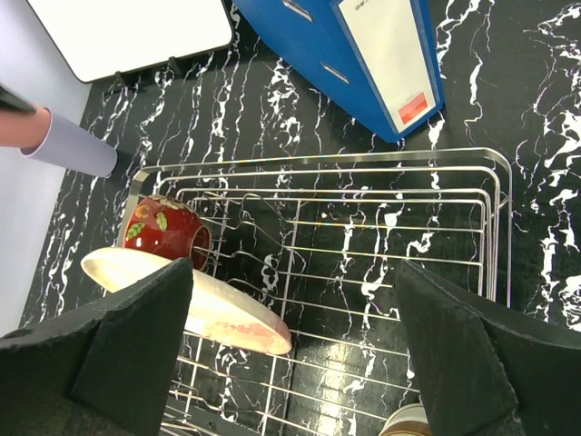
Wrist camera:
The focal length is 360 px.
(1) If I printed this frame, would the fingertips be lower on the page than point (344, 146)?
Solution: Yes.
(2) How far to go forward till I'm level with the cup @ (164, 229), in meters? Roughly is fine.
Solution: 0.16 m.
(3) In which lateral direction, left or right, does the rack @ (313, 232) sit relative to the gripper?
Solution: Right.
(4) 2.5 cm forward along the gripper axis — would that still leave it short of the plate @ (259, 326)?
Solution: Yes.
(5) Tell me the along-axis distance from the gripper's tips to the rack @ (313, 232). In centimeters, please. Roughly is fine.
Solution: 19 cm.
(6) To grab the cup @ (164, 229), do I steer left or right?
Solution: Left.
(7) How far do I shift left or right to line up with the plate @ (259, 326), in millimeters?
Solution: Left 27 mm.
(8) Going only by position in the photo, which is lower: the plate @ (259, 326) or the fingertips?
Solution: The plate @ (259, 326).
